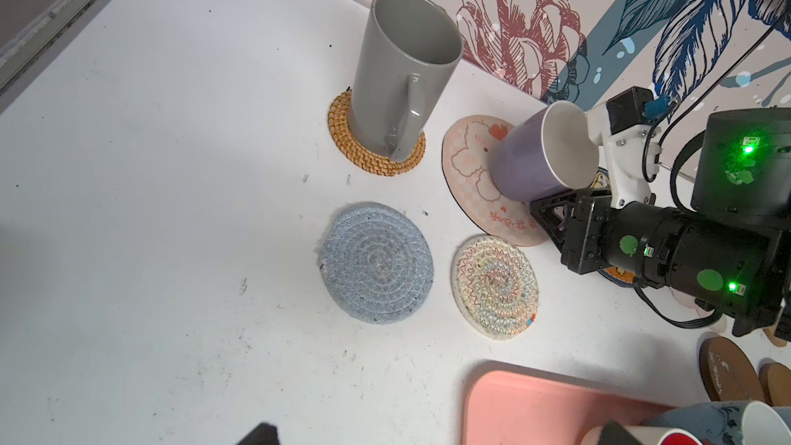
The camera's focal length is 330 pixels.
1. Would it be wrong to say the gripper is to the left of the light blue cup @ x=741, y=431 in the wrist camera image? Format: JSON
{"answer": "no"}
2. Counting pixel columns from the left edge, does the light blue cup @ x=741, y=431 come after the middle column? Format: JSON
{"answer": "yes"}
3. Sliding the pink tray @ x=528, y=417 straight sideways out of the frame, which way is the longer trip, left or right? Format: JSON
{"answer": "left"}
